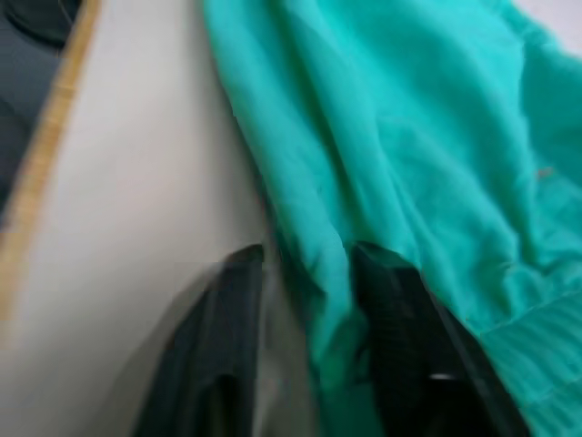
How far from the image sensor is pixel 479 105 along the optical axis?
131 millimetres

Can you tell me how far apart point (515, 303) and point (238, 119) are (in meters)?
0.101

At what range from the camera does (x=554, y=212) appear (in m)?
0.132

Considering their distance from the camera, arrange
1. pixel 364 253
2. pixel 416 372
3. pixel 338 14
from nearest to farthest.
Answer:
pixel 416 372
pixel 364 253
pixel 338 14

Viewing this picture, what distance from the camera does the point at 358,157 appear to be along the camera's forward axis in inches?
4.01

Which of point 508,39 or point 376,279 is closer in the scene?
point 376,279

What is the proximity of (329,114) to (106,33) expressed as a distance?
7.7 cm

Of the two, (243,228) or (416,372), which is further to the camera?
(243,228)

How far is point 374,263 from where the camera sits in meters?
0.082

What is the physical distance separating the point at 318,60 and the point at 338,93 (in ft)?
0.036

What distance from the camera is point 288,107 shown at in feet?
0.346

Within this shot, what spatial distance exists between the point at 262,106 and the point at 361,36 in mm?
53

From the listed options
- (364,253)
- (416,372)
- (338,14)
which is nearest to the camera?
(416,372)

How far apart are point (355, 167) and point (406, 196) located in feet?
0.073

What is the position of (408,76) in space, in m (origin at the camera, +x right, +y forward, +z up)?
(0.043, 0.131, 0.051)

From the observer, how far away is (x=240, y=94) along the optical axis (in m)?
0.103

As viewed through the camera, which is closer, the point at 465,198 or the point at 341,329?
the point at 341,329

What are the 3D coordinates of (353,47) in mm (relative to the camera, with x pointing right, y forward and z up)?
(22, 125, 58)

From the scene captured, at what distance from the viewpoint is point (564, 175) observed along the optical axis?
14.2 centimetres

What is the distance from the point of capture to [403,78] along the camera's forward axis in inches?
5.15

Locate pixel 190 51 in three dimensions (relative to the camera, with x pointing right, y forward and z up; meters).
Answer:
(-0.034, 0.120, 0.055)

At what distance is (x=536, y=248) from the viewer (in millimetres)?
121

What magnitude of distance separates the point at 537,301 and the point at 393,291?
0.070m
